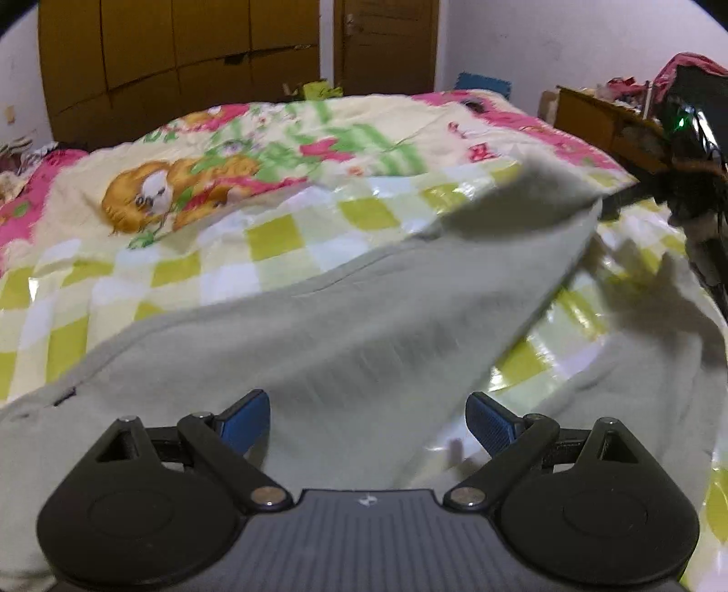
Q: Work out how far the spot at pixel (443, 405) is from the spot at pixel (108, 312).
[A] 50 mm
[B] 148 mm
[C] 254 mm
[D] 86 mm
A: C
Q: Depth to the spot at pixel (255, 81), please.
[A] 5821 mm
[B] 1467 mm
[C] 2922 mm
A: B
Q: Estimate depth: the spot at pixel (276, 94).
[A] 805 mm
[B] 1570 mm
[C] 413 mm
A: B
